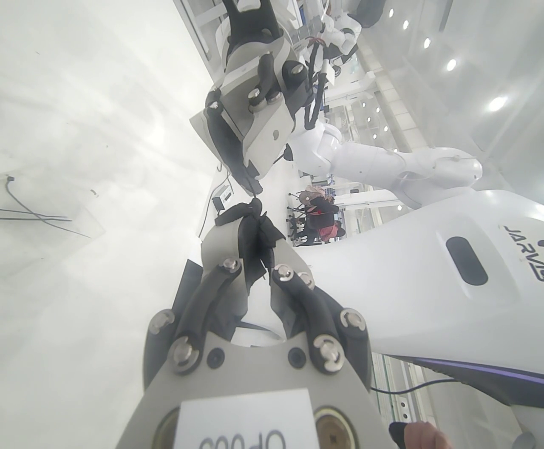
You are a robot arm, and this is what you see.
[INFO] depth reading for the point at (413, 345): 278 millimetres
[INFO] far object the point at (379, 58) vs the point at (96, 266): the point at (379, 58)
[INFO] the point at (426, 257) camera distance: 291 millimetres
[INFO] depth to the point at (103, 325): 265 millimetres
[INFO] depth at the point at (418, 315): 271 millimetres
